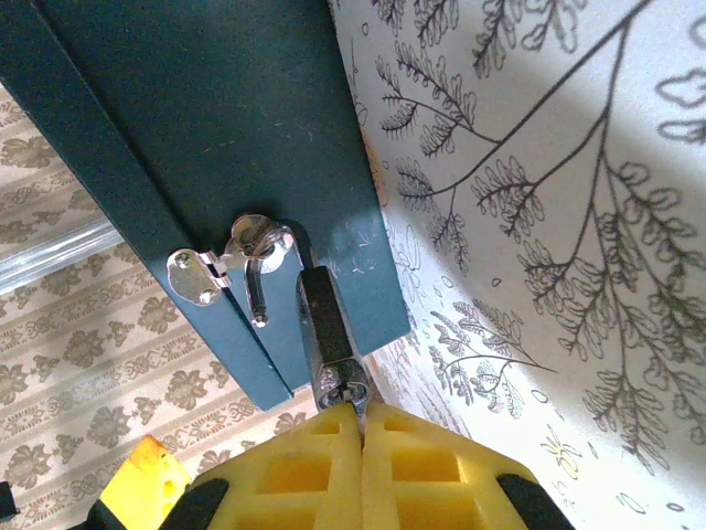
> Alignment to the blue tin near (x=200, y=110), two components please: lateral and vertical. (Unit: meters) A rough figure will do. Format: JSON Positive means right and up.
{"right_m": -0.04, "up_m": 0.06}
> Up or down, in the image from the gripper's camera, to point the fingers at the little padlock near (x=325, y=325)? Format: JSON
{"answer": "up"}
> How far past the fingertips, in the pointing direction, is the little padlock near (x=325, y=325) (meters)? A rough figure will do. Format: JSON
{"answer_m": 0.02}
